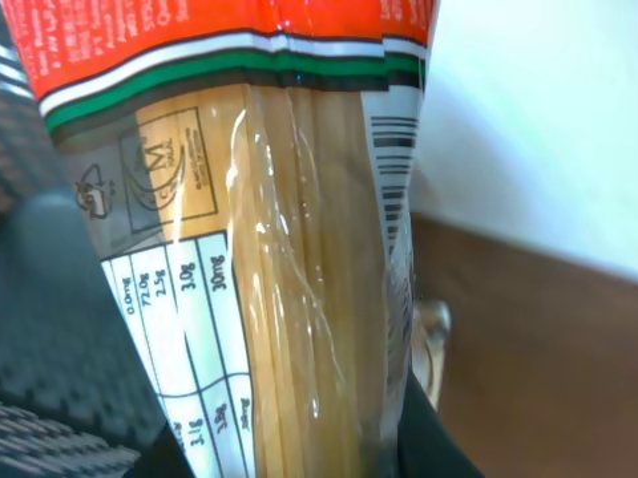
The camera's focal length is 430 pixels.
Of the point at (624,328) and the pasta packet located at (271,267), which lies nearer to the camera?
the pasta packet located at (271,267)
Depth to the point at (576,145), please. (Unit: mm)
451 mm
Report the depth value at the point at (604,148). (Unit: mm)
442 mm
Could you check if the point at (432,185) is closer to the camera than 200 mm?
no
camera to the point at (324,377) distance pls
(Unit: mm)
63 mm
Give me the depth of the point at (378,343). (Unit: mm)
65 mm
